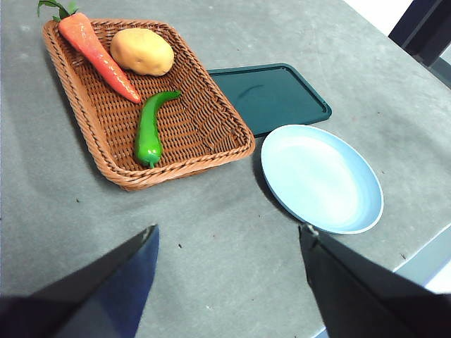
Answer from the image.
the carrot less than 300 mm from the end effector fingertips
Write 1 for yes and 0 for no. -> 0
Give me the depth of the rounded orange-yellow fruit. -> 455 mm
Relative to the gripper's current aim, how far over and up or down is the rounded orange-yellow fruit? -> 126 mm left and 69 mm up
On which side, left or right, of the fingers is the green pepper? -> Left
how far sideways is the brown wicker basket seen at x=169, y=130 from the tool tip -> 85 mm left
By how much, and which way, is the blue plate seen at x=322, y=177 off to the side of the gripper? -> 144 mm right
